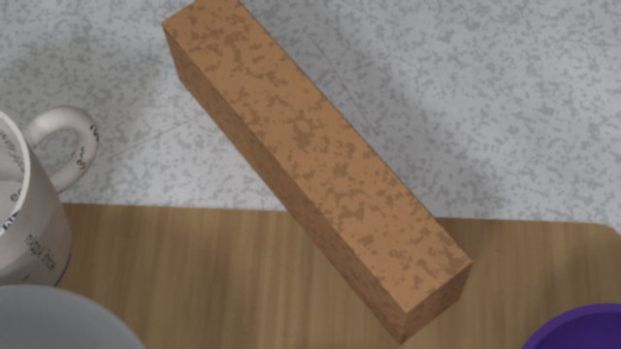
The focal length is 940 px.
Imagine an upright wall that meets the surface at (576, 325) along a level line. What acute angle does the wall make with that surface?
6 degrees.

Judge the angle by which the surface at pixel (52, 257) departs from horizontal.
86 degrees.

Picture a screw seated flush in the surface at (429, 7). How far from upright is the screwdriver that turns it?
0 degrees.

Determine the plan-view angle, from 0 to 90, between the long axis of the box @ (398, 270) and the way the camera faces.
33 degrees.

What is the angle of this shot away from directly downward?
25 degrees.

